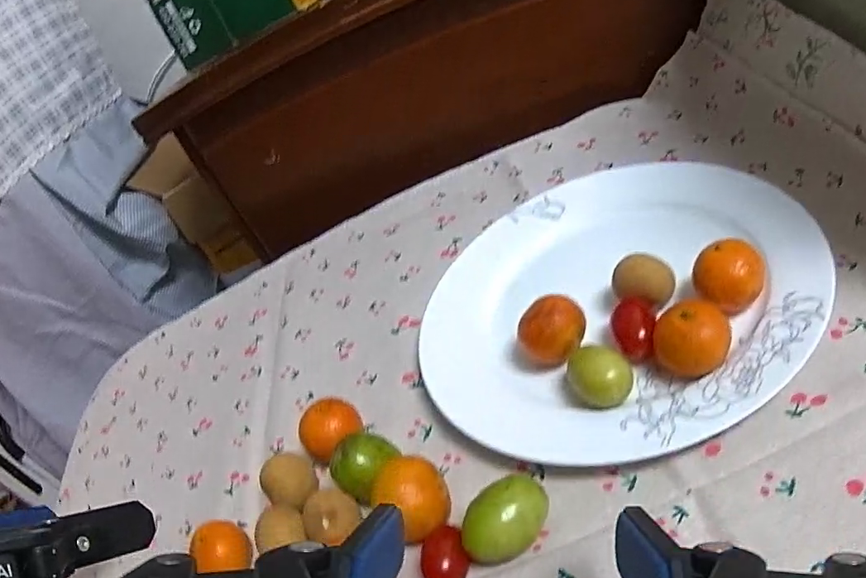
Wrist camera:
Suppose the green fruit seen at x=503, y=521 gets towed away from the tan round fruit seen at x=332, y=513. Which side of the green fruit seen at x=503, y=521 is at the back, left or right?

Left

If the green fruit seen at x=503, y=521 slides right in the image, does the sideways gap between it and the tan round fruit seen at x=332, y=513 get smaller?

No

